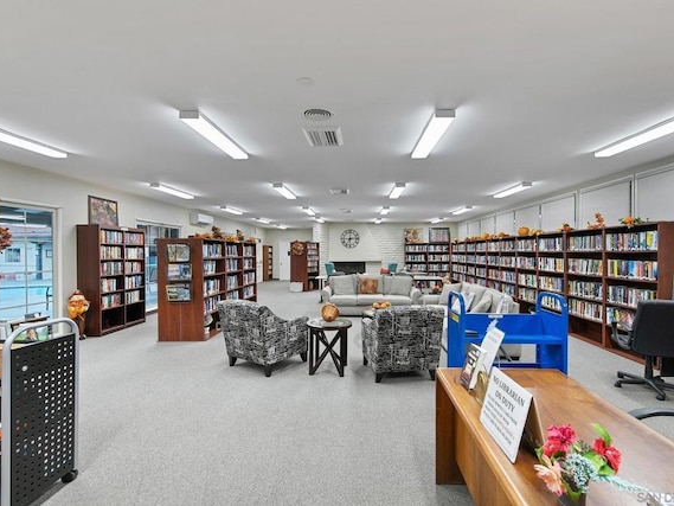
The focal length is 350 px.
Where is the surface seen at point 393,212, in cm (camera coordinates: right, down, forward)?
(174, -122, 1061)

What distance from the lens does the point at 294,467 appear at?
2.42 meters

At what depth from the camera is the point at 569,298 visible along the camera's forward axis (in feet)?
19.9

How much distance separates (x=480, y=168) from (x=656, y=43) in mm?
3245

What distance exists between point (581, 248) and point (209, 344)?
633cm

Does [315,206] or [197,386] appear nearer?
[197,386]

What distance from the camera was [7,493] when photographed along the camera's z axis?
1.95m

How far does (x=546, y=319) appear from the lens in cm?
269

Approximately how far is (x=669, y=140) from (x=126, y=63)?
18.1 ft

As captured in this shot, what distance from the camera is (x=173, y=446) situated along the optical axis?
2.73 meters

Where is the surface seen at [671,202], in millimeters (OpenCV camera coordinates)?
(4491, -685, 4532)

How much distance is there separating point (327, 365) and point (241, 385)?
1101 millimetres

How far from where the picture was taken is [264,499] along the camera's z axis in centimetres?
213

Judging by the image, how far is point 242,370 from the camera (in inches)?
174

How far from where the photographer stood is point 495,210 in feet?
33.2

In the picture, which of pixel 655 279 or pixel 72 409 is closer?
pixel 72 409

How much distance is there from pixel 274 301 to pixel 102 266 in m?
4.58

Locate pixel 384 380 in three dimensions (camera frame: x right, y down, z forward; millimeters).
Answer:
(540, 1441, 3954)

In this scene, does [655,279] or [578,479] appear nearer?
[578,479]

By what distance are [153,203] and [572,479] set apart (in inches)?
370

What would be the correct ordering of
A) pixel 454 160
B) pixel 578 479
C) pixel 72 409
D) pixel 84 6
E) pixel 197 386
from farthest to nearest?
pixel 454 160 → pixel 197 386 → pixel 72 409 → pixel 84 6 → pixel 578 479

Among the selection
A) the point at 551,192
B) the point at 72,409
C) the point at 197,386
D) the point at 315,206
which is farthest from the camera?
the point at 315,206

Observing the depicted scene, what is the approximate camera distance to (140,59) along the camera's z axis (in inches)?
96.4
